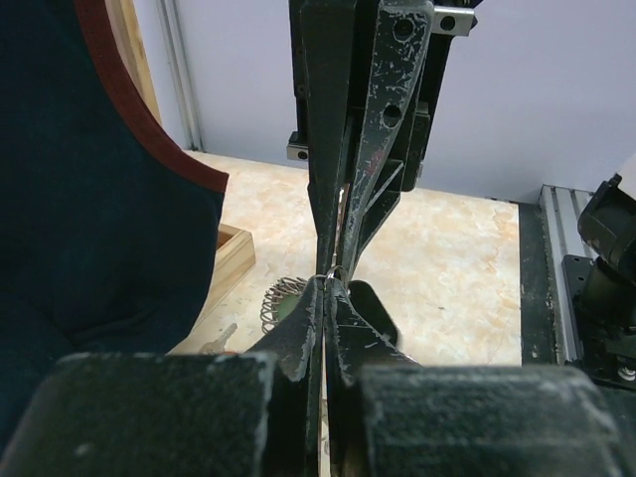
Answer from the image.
Operator: Measured from the camera, is the spot at pixel <192, 169> farther than the spot at pixel <358, 114>?
A: Yes B: No
Robot: A
Operator: Please report the distance between the lens and the spot at pixel <37, 184>.
A: 26.5 cm B: 110.4 cm C: 225.1 cm D: 54.1 cm
Robot: A
Operator: Between the spot at pixel <473, 266> and the spot at pixel <507, 328>, which is further from where the shot was taken?
A: the spot at pixel <473, 266> B: the spot at pixel <507, 328>
Robot: A
Operator: How far does the camera sit from the spot at pixel <159, 127>?
A: 15.5 cm B: 27.7 cm
Robot: B
Operator: How far is the spot at pixel <238, 124> from me, looking through this camera?
A: 84.1 cm B: 171.9 cm
Robot: A
Operator: Give an estimate of the distance between the spot at pixel <507, 328> and the spot at pixel <238, 124>.
A: 145.1 cm B: 66.6 cm
Robot: B
